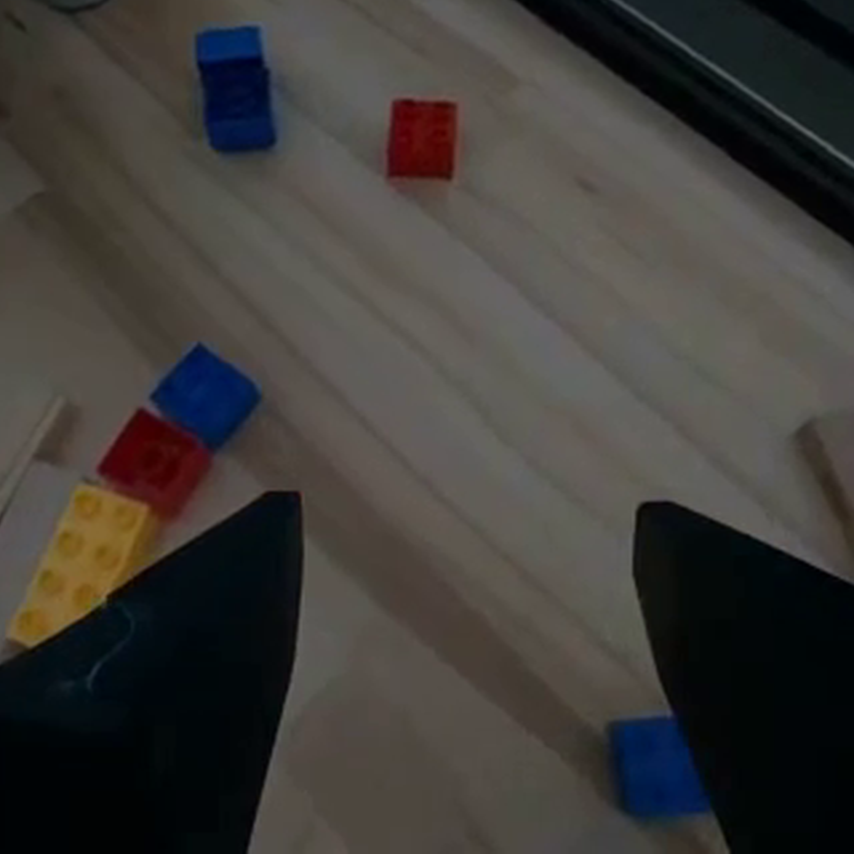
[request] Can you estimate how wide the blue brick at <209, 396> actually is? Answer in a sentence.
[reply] The blue brick at <209, 396> measures 1.5 inches across.
